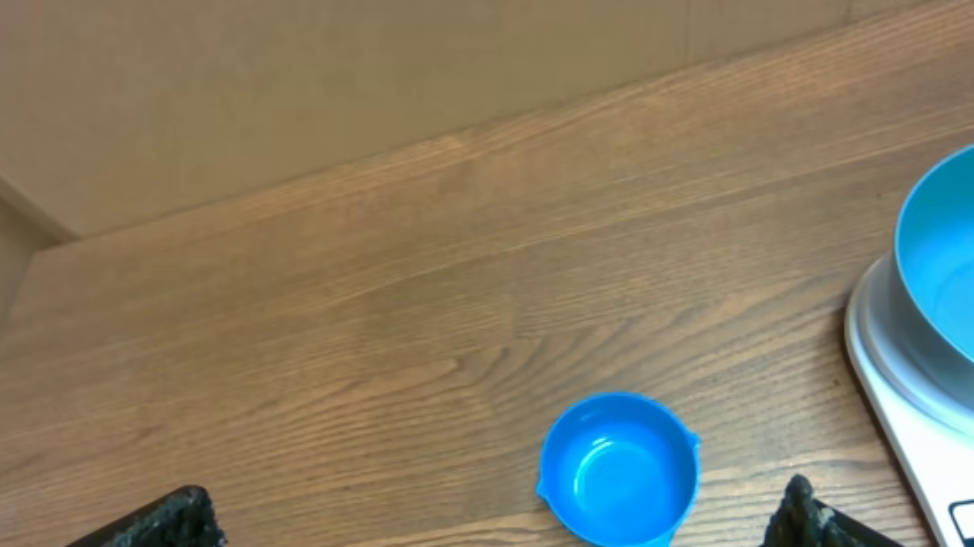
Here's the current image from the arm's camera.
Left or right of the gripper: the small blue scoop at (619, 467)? For the small blue scoop at (619, 467), it's right.
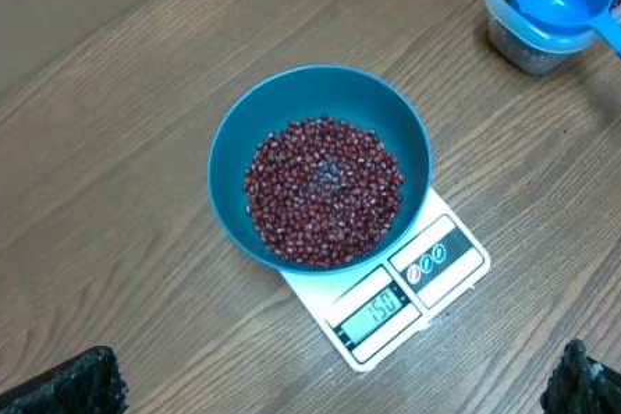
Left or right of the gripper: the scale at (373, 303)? For the scale at (373, 303), it's right.
